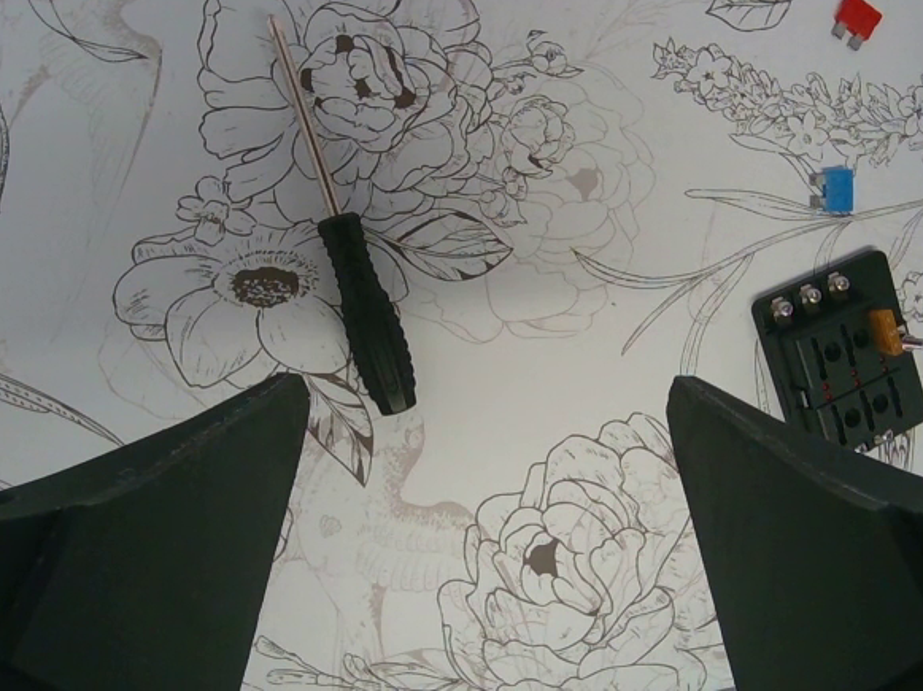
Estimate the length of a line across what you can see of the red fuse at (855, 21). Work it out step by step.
Physical size ≈ 1.7 cm
Edges: (839, 11), (871, 32)
Apparent size = √((871 - 839)² + (32 - 11)²) = 38 px
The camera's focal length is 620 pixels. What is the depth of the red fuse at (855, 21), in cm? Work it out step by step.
Depth = focal length × physical size / apparent size = 620 × 1.7 / 38 = 27.7 cm
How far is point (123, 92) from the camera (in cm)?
21.1
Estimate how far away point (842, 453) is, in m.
0.095
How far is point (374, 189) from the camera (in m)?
0.232
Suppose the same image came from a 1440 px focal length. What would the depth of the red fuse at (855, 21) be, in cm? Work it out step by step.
Depth = focal length × physical size / apparent size = 1440 × 1.7 / 38 = 64.4 cm
